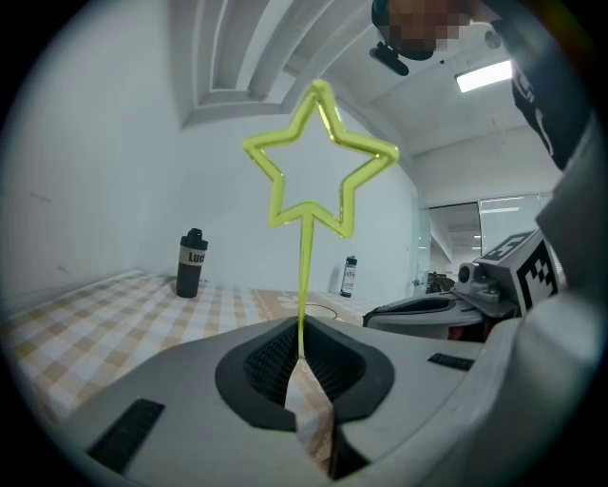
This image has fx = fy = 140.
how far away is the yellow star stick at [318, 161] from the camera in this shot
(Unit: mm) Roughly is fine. approx. 876 mm
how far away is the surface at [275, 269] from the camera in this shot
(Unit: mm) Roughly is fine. approx. 723 mm
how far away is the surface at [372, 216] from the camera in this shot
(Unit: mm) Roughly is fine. approx. 1179 mm
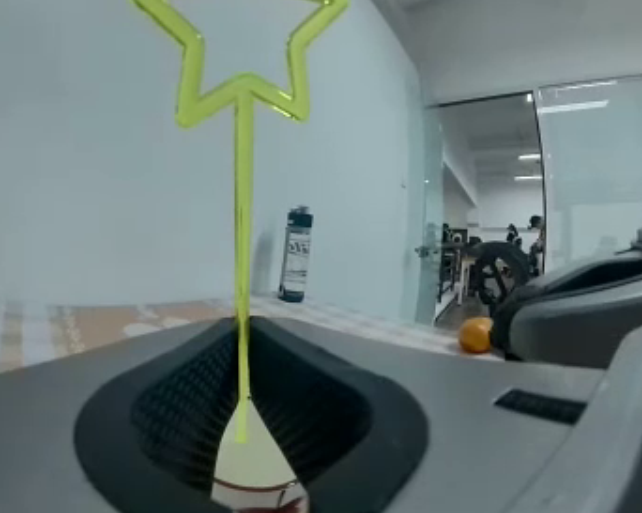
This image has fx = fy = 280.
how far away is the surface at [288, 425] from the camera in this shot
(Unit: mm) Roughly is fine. approx. 96 mm
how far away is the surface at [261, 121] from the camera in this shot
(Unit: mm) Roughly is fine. approx. 728 mm
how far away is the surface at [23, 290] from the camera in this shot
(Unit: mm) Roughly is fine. approx. 337 mm
